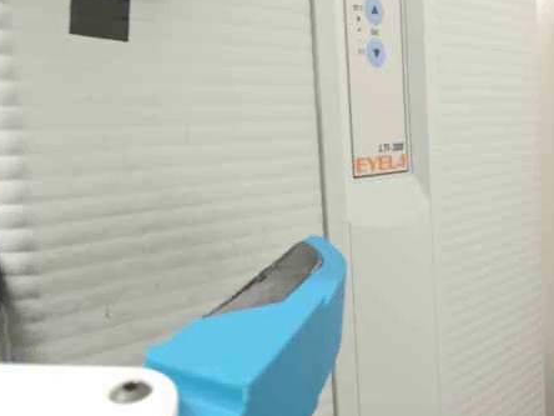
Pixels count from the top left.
**Find the depth of the surface at <349, 3>. Report lengths in cm.**
18.7 cm

**Say how far the white cabinet at <164, 131> is from the surface at <349, 3>. Report lengths in cm.**
8.3 cm

**From this vantage point, how far off is the white cabinet at <164, 131>, in cm?**
15.5 cm

**How far is the surface at <417, 302> located from the surface at <43, 225>, in cm?**
14.1 cm

**i need the depth for the surface at <417, 302>
Report lengths in cm.**
21.6 cm

**What depth would a depth sensor at the camera report for the surface at <179, 26>, in cm?**
15.6 cm

**I'd like to know the distance between the surface at <515, 297> and the surface at <0, 23>. Report lengths in cm.**
23.6 cm

**At what distance from the camera does the surface at <515, 297> appear, in cm?**
25.8 cm

